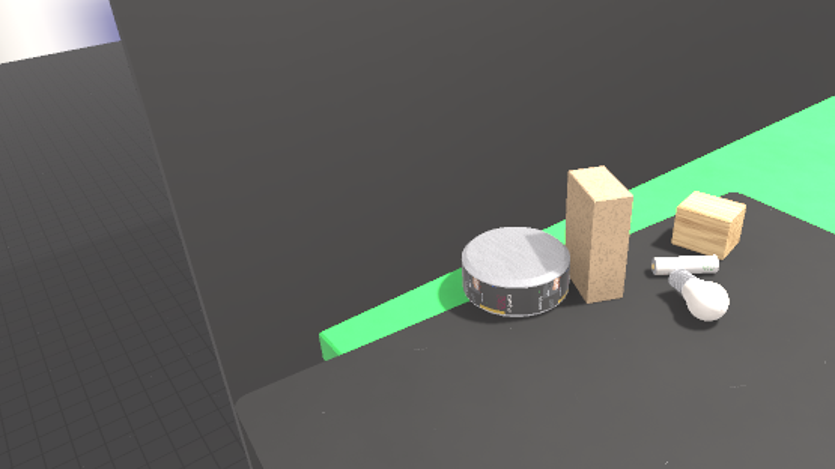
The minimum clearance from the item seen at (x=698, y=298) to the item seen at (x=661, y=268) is 0.016 m.
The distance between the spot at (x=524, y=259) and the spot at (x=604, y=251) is 0.060 m.
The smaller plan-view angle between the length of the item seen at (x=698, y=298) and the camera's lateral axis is 71 deg.
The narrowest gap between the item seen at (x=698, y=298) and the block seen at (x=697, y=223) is 0.056 m.
